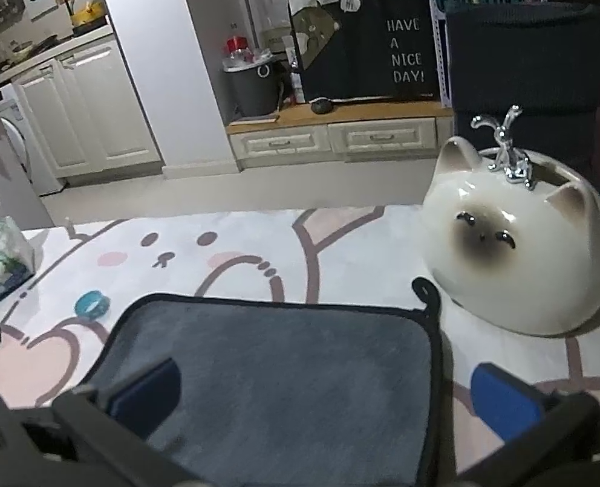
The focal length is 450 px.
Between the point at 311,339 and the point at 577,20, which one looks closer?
the point at 311,339

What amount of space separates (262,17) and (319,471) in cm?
238.4

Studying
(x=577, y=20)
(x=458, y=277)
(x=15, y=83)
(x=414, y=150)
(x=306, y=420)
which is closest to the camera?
(x=306, y=420)

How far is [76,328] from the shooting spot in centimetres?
44.3

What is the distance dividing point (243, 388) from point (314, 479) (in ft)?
0.334

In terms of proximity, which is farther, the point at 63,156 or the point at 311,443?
the point at 63,156

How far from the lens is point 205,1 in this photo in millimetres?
1904

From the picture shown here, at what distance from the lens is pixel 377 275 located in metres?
0.404

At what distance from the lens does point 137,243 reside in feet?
1.787

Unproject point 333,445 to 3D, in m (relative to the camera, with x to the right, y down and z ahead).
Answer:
(0.021, 0.130, 0.270)

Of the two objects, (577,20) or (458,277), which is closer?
(458,277)

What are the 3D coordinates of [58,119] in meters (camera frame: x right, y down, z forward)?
(-1.466, -0.758, 2.369)

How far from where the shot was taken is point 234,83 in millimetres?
2076

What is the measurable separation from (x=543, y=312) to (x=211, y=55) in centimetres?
204.5

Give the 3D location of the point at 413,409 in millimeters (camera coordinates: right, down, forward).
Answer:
(74, 110, 277)

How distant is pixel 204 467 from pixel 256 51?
212.4 centimetres

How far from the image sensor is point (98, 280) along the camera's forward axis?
0.503 meters

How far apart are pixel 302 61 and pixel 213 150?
2.146ft

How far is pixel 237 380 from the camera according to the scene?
1.100 feet

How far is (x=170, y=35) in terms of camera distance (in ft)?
6.199

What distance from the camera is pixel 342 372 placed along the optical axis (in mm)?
321

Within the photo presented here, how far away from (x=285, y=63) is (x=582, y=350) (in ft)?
6.971

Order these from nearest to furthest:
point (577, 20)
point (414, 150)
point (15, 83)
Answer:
point (577, 20) → point (414, 150) → point (15, 83)
